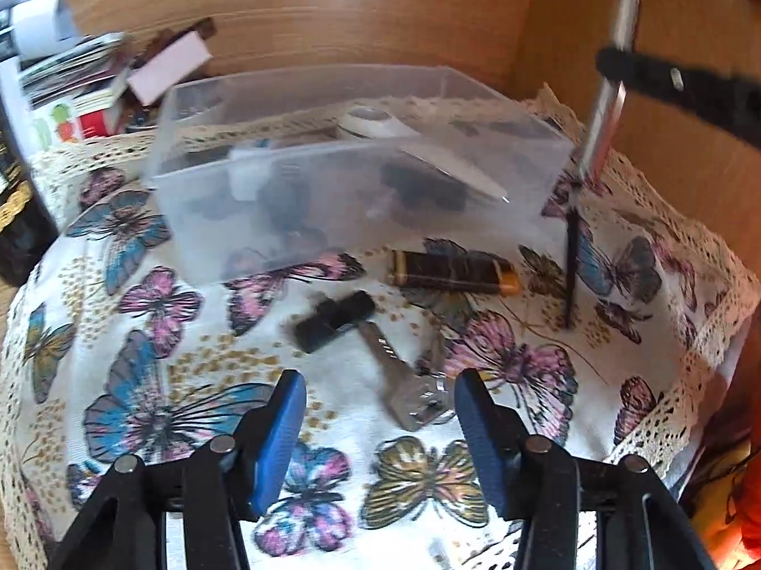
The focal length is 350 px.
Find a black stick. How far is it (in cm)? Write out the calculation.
Position in the image: (334, 319)
Edges: (294, 341), (370, 295)
Apparent size = √((370 − 294)² + (341 − 295)²) = 89 px
Real size ≈ 4.6 cm
Depth = focal length × real size / apparent size = 350 × 4.6 / 89 = 18.1 cm
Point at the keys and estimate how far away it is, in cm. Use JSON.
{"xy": [410, 381], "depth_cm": 15.4}
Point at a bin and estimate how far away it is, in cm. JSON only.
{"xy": [354, 179], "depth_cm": 15.8}
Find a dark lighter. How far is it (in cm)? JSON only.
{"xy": [455, 275], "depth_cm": 18.8}
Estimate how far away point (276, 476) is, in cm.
7.8
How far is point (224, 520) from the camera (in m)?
0.049
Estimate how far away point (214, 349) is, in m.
0.149
